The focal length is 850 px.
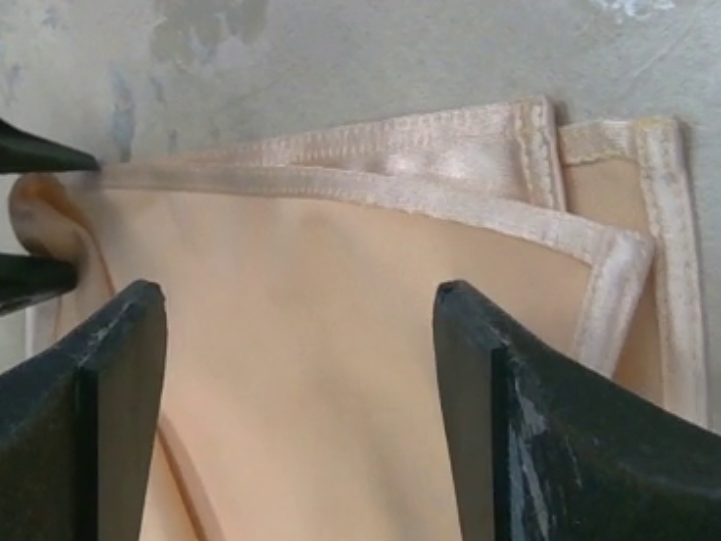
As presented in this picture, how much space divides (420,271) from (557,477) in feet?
0.398

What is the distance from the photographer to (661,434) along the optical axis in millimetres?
84

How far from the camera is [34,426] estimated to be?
0.082 metres

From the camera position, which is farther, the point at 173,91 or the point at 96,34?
the point at 96,34

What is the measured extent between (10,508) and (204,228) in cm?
18.6

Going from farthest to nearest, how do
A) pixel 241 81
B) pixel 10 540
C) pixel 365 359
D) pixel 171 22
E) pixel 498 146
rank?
pixel 171 22
pixel 241 81
pixel 365 359
pixel 498 146
pixel 10 540

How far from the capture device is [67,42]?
1.024 feet

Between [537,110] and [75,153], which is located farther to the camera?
[75,153]

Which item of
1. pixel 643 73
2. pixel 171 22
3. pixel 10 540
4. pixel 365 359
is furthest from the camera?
pixel 171 22

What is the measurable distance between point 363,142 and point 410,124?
0.051 ft

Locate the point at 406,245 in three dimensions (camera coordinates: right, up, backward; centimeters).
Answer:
(1.1, 0.6, -20.4)

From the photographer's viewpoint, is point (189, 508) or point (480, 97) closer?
point (480, 97)

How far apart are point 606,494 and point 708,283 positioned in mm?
101

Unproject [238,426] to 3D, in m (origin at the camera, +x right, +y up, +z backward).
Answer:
(-0.036, -0.044, -0.247)

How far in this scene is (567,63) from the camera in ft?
0.575

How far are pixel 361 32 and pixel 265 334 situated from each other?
0.283ft

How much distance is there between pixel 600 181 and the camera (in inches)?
6.72

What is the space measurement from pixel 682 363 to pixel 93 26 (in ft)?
0.770

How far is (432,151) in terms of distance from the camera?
0.199 meters

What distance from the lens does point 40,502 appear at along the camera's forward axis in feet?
0.263

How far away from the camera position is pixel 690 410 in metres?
0.161

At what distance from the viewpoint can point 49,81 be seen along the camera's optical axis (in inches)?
12.67

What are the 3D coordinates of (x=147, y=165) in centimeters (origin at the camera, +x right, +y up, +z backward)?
(-7.0, 3.5, -27.6)
